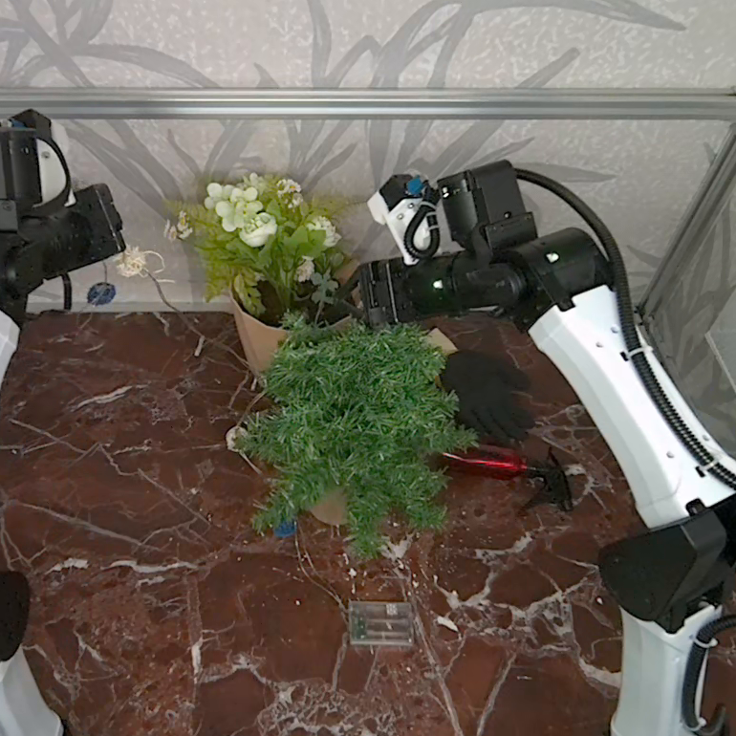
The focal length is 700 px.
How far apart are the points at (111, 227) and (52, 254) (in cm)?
6.9
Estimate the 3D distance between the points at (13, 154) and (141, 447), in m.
0.58
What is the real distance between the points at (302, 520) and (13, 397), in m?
0.50
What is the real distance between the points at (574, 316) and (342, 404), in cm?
28.2
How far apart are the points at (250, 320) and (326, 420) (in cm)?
27.9
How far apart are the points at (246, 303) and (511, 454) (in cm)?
43.9
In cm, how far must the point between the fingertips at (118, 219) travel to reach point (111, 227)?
11.0
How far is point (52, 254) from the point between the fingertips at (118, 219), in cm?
16.4
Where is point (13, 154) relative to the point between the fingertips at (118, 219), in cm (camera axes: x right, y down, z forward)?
-3.2, -0.6, -20.8
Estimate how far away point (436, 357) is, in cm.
73.1
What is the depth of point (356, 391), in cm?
78.0
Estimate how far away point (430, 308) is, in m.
0.69
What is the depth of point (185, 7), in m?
0.89
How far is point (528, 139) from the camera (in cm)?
103.9
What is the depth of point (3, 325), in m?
0.51
